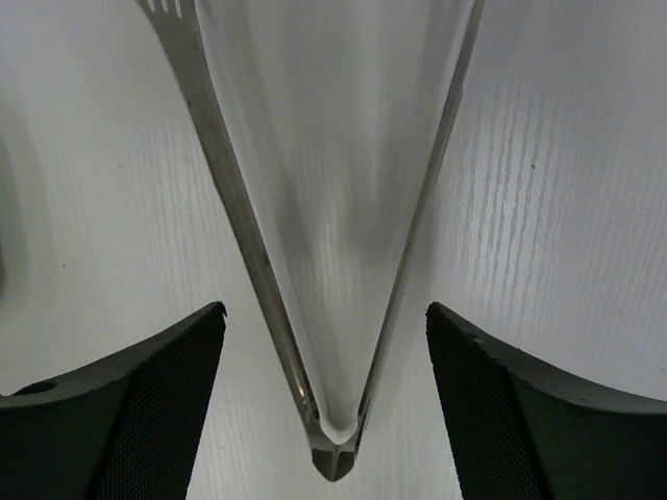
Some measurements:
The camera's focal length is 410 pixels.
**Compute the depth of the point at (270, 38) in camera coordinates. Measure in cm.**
16.5

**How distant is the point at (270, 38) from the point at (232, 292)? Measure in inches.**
4.6

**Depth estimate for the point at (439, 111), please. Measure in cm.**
16.5

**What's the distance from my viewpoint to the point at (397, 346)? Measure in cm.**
20.4

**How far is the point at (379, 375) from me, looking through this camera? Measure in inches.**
8.3

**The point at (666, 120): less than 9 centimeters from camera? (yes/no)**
No

